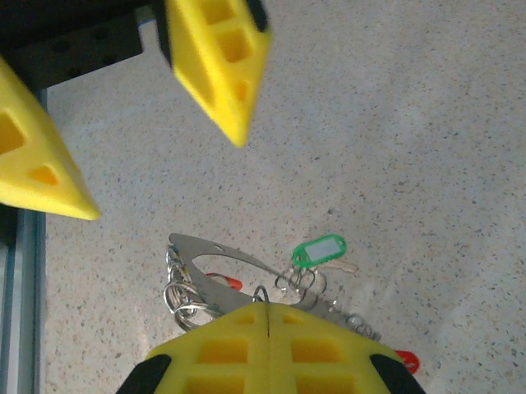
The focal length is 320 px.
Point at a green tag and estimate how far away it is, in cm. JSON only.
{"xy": [320, 249], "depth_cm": 28.4}
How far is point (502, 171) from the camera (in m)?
0.294
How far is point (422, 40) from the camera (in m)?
0.404
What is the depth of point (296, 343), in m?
0.070
